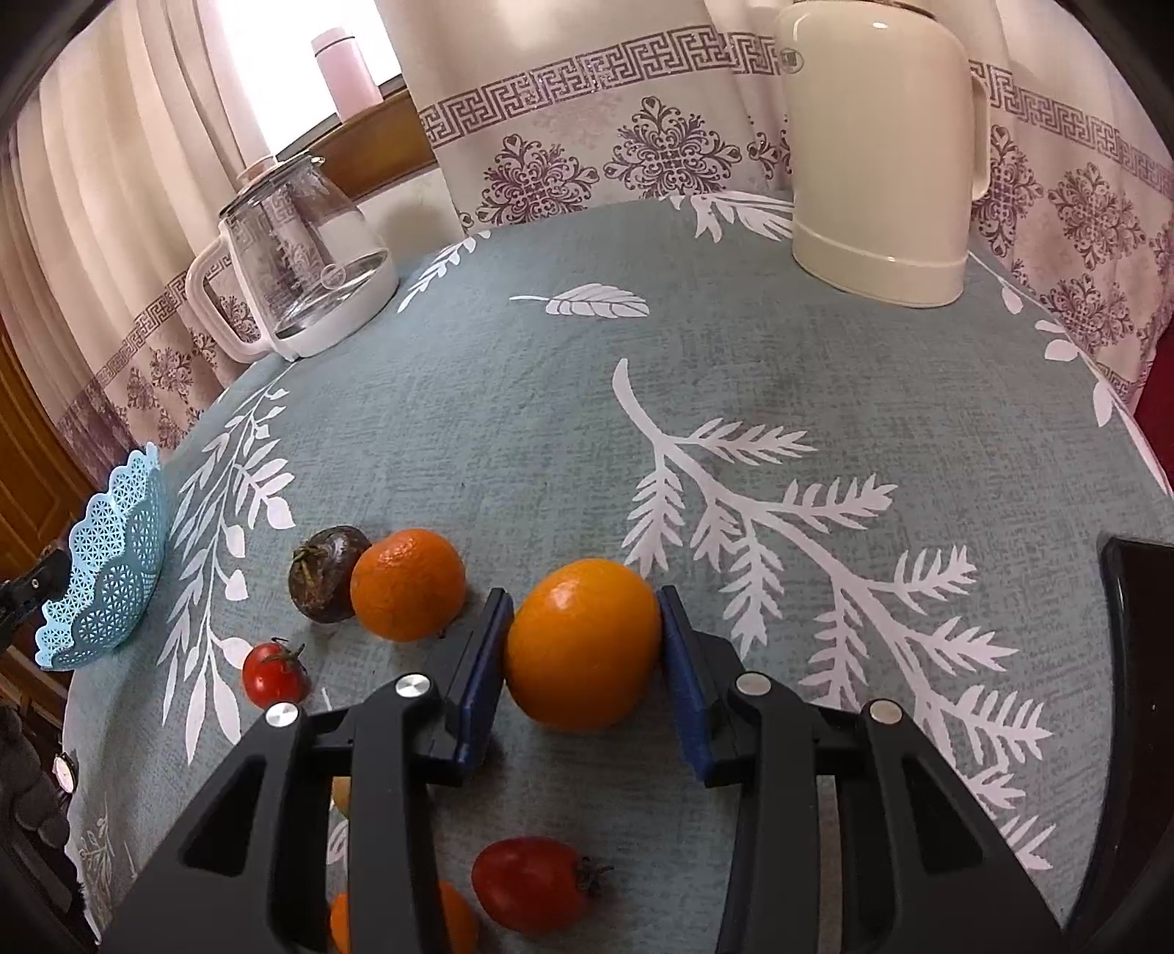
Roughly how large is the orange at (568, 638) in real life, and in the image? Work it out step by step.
True span ≈ 3.5 cm
Edges: (516, 615), (651, 675)
Span in pixels = √((651 − 516)² + (675 − 615)²) = 148 px
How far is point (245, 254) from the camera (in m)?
0.29
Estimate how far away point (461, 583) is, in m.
0.14
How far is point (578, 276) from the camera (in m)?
0.29
